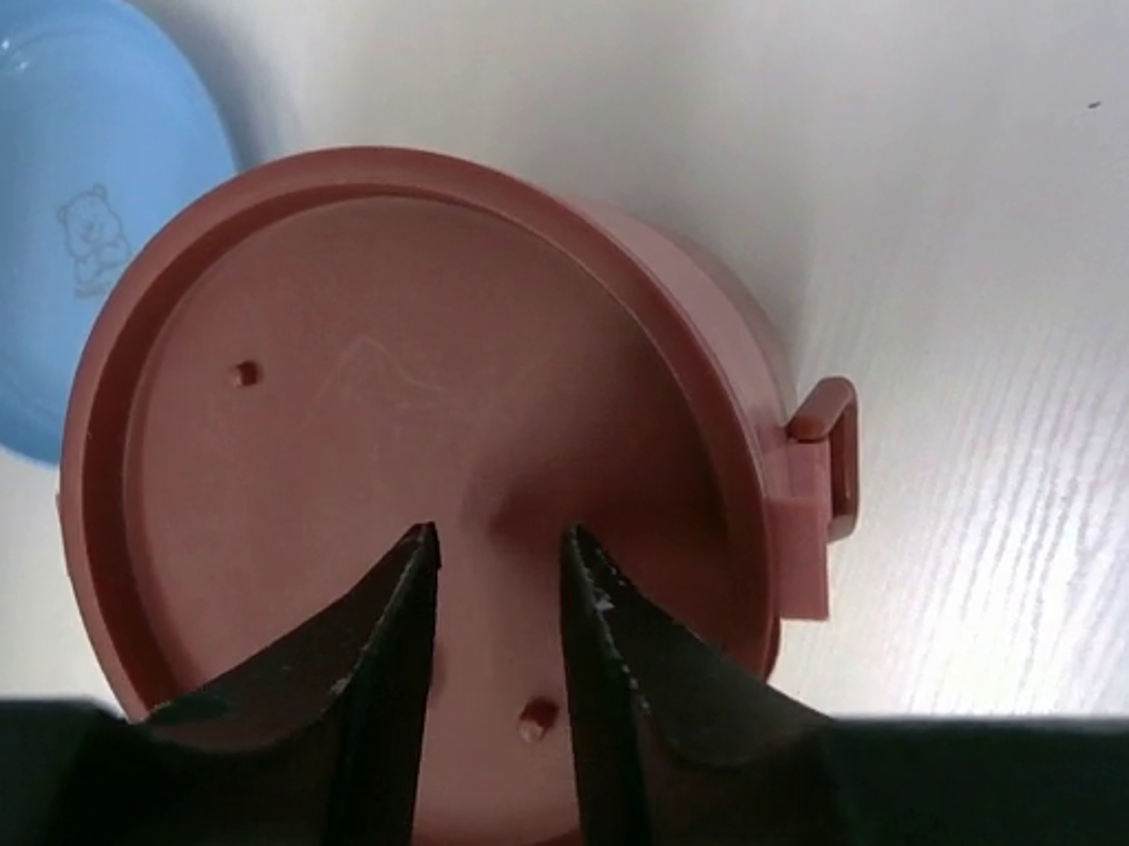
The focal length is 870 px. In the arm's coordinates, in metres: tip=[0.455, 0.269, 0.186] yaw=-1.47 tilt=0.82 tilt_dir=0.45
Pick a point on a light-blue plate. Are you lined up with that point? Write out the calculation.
Light-blue plate: at (56, 131)
Where the gripper would land if lowered vertically: (511, 522)
Gap right in the image ≈ -0.263 m
Gap up in the image ≈ 0.115 m
Image right, in the arm's axes = (cos(yaw), sin(yaw)) = (cos(-1.47), sin(-1.47)) = (0.101, -0.995)
Image up, in the arm's axes = (-sin(yaw), cos(yaw)) = (0.995, 0.101)
Move = gap right × image right + gap up × image up = -0.263 × (0.101, -0.995) + 0.115 × (0.995, 0.101) = (0.088, 0.273) m
Target = tip + move = (0.455, 0.269) + (0.088, 0.273) = (0.543, 0.542) m
Length of the move = √(0.088² + 0.273²) = 0.287 m
Lined up (within 0.02 m)? 0.287 ≥ 0.02, so no
